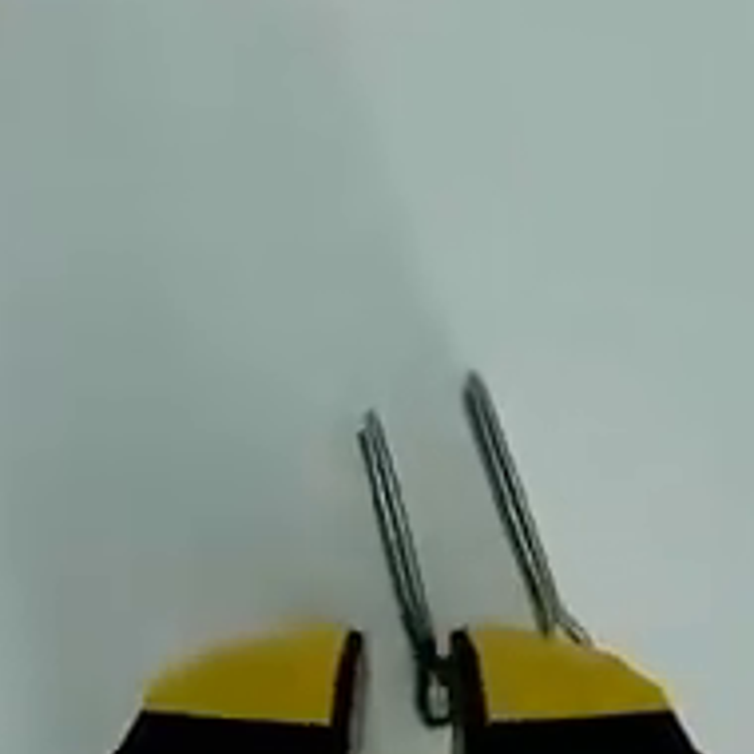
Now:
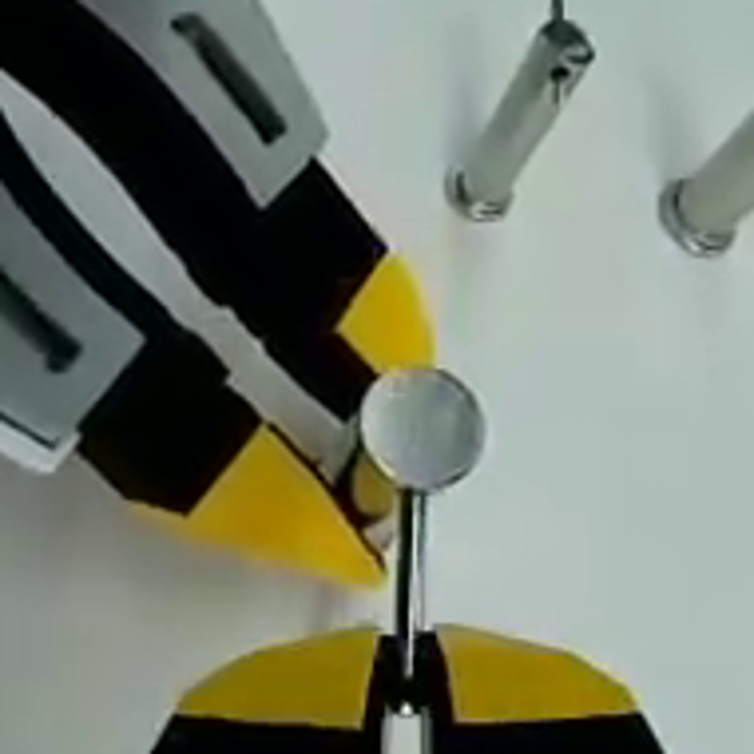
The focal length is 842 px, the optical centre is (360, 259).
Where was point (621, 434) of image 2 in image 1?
[113, 98]
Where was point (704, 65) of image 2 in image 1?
out of view
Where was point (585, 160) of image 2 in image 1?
out of view
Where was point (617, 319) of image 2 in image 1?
out of view
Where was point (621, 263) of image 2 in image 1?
out of view
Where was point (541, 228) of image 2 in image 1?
out of view
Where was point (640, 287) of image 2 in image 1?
out of view
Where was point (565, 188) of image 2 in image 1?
out of view
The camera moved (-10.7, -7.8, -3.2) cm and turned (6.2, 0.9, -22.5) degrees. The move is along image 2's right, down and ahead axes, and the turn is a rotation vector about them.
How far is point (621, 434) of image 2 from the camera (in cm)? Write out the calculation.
Match in image 1: (113, 98)
Lens distortion: too large to triangulate
Depth ≈ 20.3 cm
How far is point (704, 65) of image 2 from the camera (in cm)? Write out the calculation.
Match in image 1: out of view, so can't triangulate
Depth ≈ 28.2 cm
